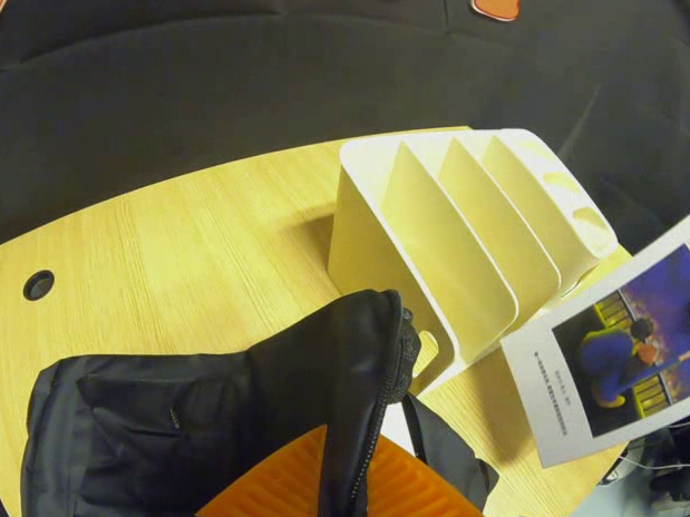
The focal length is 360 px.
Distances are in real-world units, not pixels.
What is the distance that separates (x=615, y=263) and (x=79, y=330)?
90.3 centimetres

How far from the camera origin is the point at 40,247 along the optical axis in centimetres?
40.8

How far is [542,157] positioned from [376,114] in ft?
1.038

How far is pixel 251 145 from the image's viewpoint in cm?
55.9

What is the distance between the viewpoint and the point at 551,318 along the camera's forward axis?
29.9 centimetres

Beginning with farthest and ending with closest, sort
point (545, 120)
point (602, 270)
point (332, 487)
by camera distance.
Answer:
point (545, 120) → point (602, 270) → point (332, 487)

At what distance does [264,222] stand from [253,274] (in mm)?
102

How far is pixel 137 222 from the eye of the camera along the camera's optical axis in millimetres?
464

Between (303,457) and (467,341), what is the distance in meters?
0.305

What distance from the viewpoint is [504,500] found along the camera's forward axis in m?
0.271

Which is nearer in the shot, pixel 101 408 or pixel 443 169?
pixel 101 408

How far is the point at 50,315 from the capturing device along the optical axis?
34.1cm

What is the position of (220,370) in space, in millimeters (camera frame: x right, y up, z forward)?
(-121, -120, 311)

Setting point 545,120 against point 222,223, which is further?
point 545,120

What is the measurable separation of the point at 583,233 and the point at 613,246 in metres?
0.052

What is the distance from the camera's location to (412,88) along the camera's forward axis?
59.6 cm

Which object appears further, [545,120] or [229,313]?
[545,120]

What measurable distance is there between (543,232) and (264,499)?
1.515 feet

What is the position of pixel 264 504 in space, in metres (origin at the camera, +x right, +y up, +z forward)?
(-0.022, -0.076, 0.075)

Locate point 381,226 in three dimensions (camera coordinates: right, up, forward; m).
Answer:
(0.031, 0.031, 0.302)

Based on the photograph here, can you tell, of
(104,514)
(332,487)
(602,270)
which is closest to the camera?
(332,487)

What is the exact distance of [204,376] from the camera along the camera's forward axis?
30.1 cm

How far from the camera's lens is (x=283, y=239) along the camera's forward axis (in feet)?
1.563
